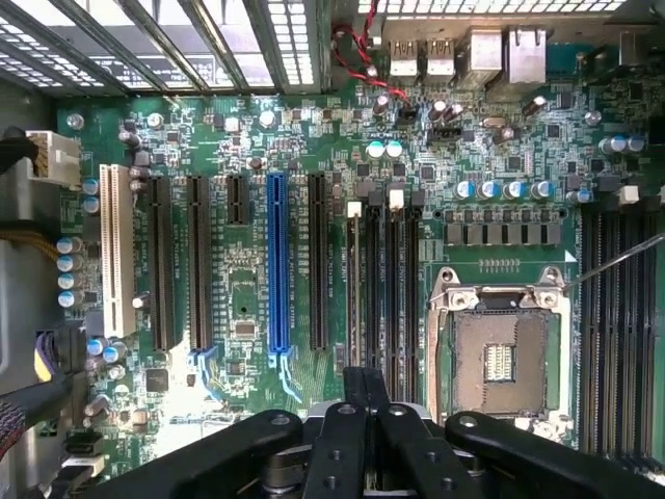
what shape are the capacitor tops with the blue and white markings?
round

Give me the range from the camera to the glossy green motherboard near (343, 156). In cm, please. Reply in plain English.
It's 21.3 centimeters away.

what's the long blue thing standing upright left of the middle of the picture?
an expansion card slot

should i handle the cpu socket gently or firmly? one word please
gently

